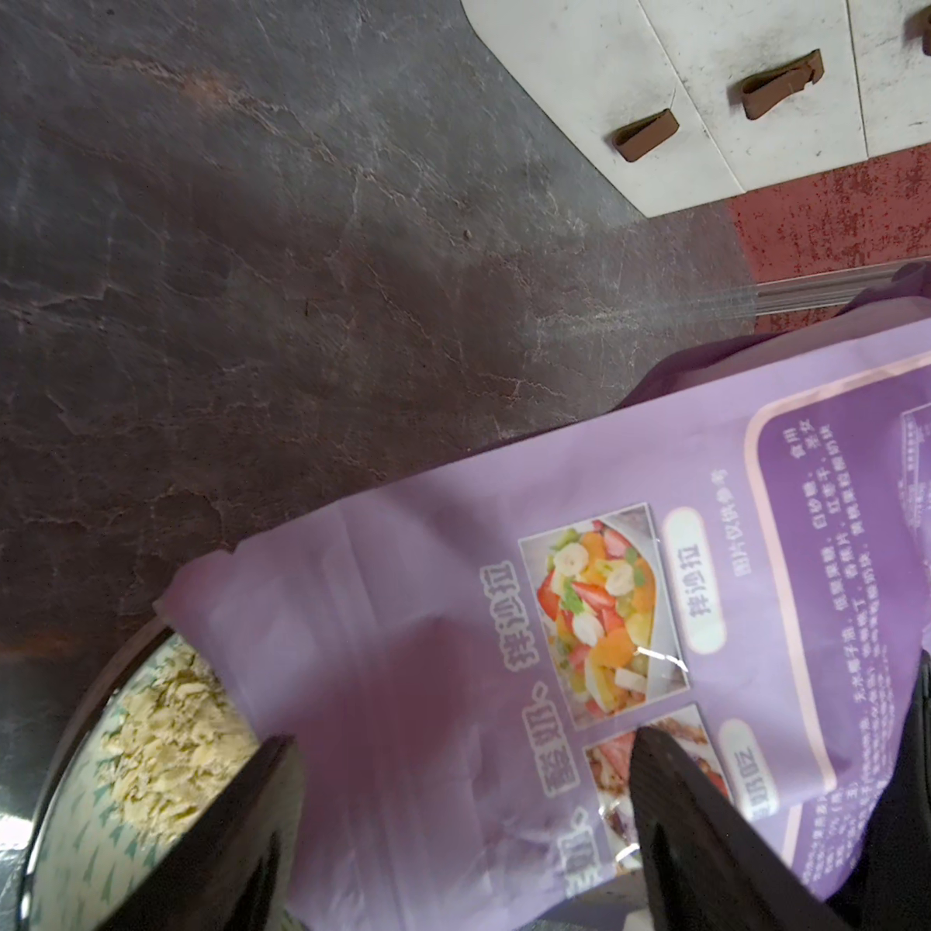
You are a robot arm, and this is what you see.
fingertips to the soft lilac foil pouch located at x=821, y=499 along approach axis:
1.9 inches
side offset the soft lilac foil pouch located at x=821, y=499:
right 3.4 inches
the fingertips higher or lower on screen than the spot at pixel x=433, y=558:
lower
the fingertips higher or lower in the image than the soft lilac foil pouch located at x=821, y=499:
lower
